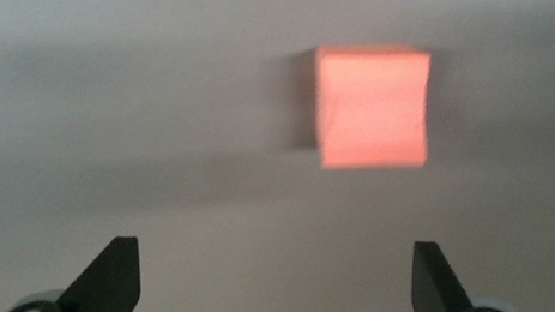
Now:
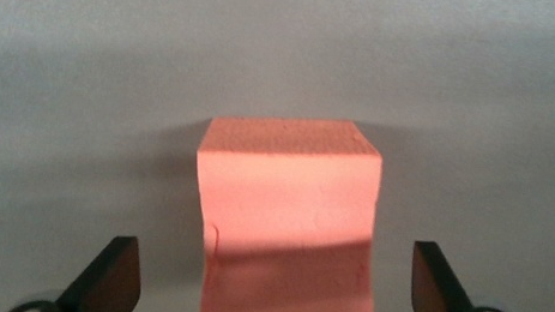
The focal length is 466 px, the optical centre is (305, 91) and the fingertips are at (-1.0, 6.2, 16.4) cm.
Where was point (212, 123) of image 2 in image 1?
[319, 47]
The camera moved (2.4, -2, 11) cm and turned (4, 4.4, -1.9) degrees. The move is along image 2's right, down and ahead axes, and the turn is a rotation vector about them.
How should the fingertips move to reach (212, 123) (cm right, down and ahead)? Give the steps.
Match in image 1: (319, 47)
Lens distortion: small
Without the rotation = (319, 47) rotated by (-4, -4.4, 1.9) degrees = (284, 80)
Disparity in x = 284 - 212 = 72 px
Pixels from centre = 284 - 305 = -21 px
Depth = (focal length * move right - pixels from centre * move ahead) / disparity = (466 * 2.4 - (-21) * 11) / 72 = (1118.4 - (-231)) / 72 = 1349.4 / 72 = 18.7 cm
Right of the camera = (x - centre x) * depth / focal length = (212 - 305) * 18.7 / 466 = -3.7 cm
Down from the camera = (y - centre y) * depth / focal length = (123 - 91) * 18.7 / 466 = 1.3 cm
From the fingertips = (right, down, depth) - fingertips = (-3.7, 1.3, 18.7) - (-1.0, 6.2, 16.4) = (-2.7, -4.9, 2.3) cm
Between the fingers? no
